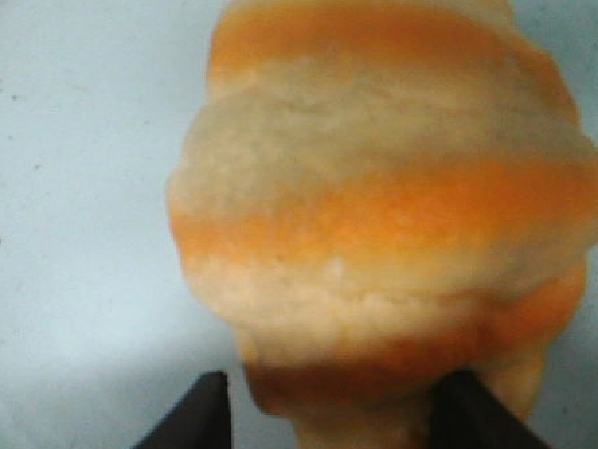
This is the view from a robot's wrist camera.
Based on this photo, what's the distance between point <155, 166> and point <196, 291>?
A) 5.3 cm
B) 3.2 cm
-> A) 5.3 cm
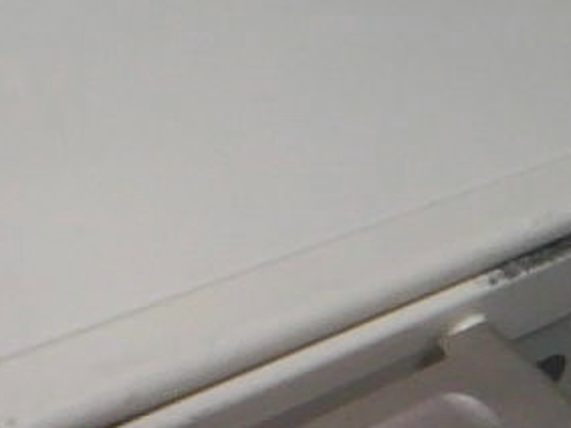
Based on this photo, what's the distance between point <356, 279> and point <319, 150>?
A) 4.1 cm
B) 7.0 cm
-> A) 4.1 cm
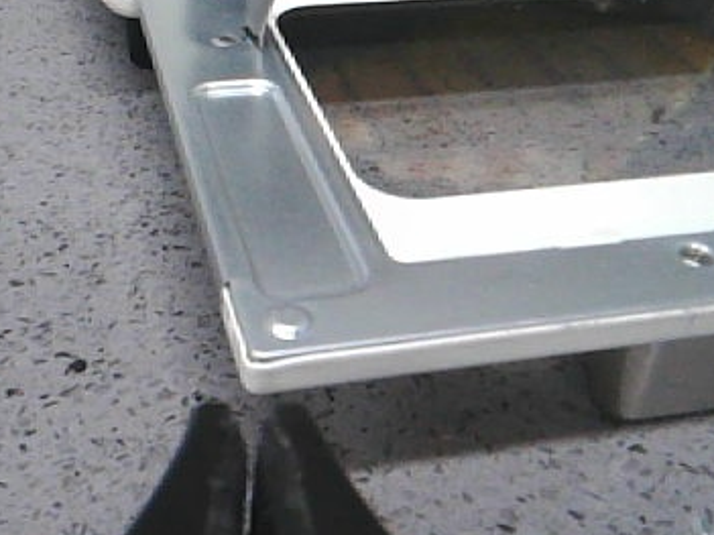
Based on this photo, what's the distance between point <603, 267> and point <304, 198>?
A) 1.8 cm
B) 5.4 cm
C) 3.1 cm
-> B) 5.4 cm
